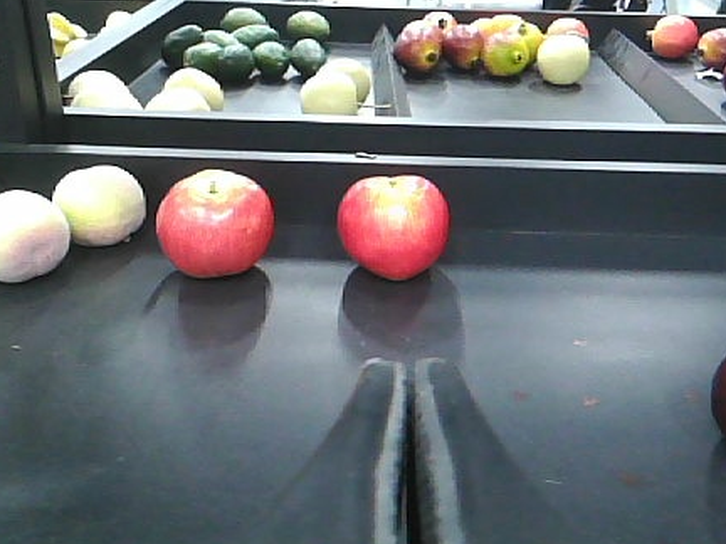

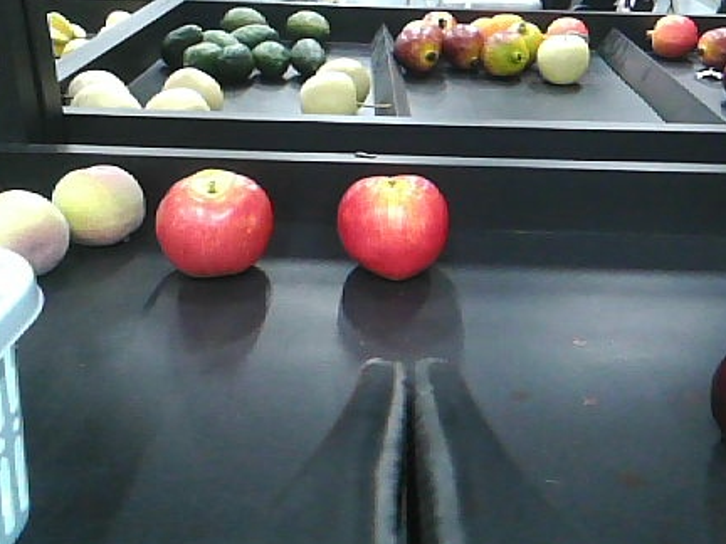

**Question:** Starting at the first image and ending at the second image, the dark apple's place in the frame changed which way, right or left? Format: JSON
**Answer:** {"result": "left"}

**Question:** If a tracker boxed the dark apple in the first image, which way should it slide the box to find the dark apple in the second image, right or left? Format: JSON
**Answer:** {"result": "left"}

